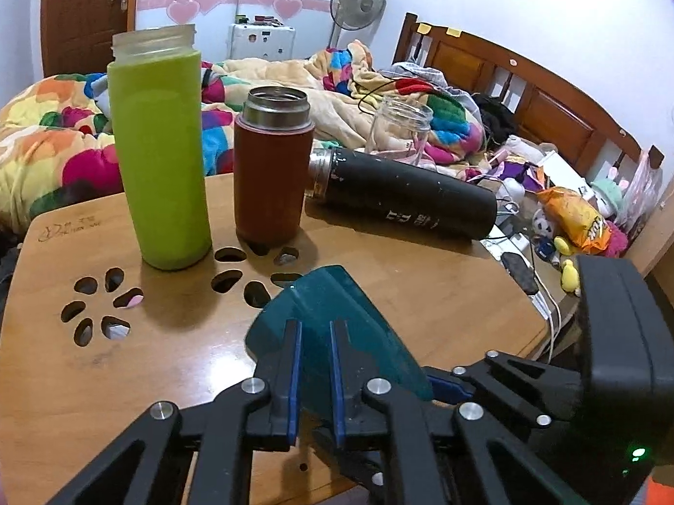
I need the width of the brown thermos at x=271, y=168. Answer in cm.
roughly 5.6 cm
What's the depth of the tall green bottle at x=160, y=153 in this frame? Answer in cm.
roughly 15.4 cm
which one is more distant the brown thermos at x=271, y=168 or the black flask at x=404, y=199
the black flask
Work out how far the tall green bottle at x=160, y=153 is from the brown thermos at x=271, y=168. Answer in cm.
roughly 7.8 cm
